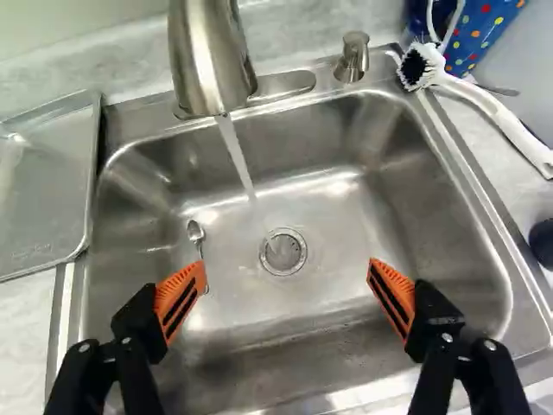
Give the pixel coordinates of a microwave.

I'd need a view that shows the microwave, and this one doesn't.

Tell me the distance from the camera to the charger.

The camera can't see the charger from here.

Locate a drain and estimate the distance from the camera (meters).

column 282, row 252, 0.495 m

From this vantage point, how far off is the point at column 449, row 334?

0.108 m.

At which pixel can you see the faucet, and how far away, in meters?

column 206, row 57, 0.127 m

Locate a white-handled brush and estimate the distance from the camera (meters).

column 485, row 103, 0.315 m

